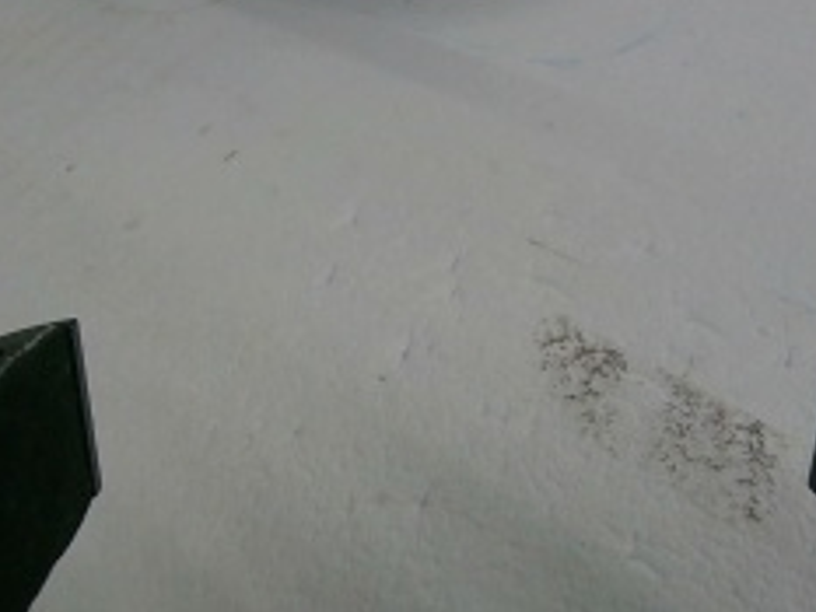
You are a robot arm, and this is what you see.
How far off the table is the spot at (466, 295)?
0.0 centimetres.
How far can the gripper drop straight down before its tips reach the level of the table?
4.0 centimetres.
